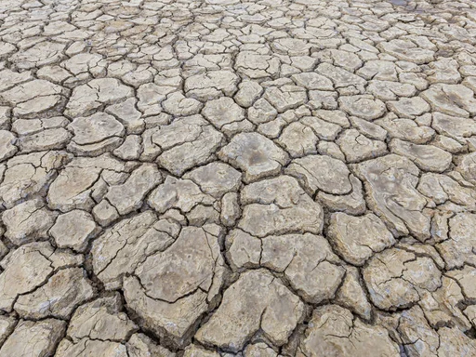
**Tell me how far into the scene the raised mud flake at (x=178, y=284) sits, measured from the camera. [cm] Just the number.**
77.9

